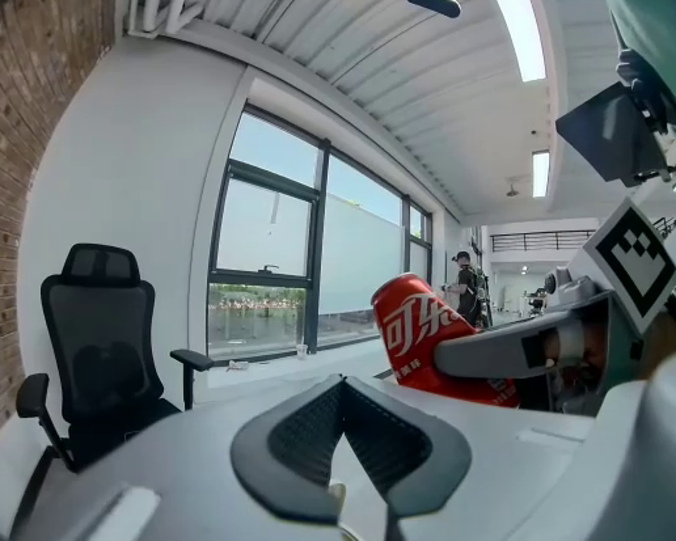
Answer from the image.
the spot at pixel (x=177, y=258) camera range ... 86.7 cm
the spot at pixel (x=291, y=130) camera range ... 163.1 cm
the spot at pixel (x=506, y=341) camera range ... 9.9 cm
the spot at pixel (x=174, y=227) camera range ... 85.8 cm
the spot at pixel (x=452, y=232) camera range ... 354.6 cm
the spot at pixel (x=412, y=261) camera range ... 302.6 cm
